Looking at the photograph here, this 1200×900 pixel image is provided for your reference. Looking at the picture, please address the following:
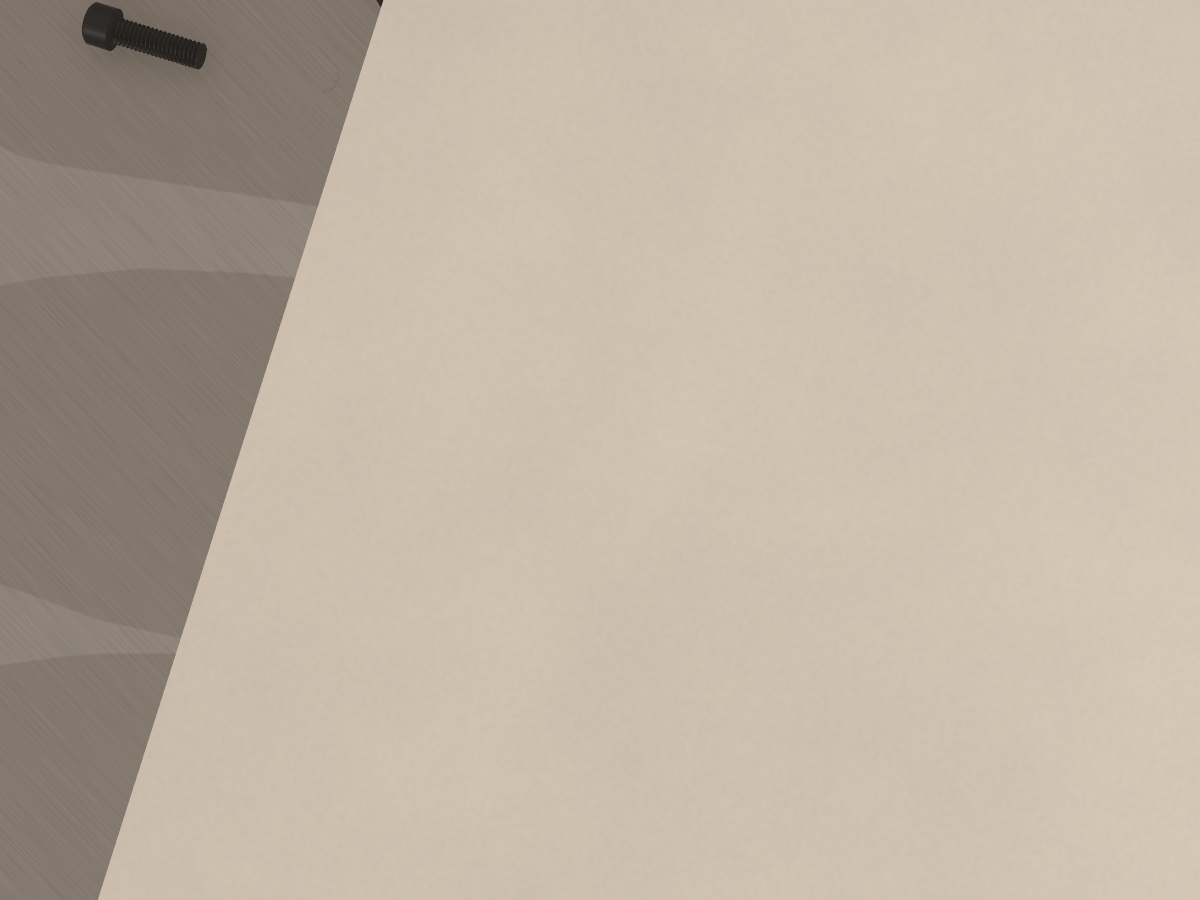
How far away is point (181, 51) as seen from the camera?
36.4 centimetres

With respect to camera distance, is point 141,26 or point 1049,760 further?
point 141,26

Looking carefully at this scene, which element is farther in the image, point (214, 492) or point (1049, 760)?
point (214, 492)

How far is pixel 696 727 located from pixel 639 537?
2.3 centimetres

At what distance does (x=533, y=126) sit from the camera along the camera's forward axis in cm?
19.8

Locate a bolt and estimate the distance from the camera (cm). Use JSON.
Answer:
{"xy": [139, 37], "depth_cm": 36.4}

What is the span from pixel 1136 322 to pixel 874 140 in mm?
37

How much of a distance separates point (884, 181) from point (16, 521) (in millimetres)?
235

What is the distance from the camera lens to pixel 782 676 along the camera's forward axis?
0.19 meters

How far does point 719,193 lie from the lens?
19.7cm

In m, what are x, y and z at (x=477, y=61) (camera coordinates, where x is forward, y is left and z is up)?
(0.198, 0.014, 0.046)

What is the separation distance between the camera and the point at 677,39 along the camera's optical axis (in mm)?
198

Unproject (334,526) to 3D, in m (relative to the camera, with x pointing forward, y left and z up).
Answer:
(0.195, 0.031, -0.009)

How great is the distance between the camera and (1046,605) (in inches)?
7.65

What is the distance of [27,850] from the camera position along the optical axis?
36.0 cm

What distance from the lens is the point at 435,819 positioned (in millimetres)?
193

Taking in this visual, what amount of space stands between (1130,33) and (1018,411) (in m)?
0.05
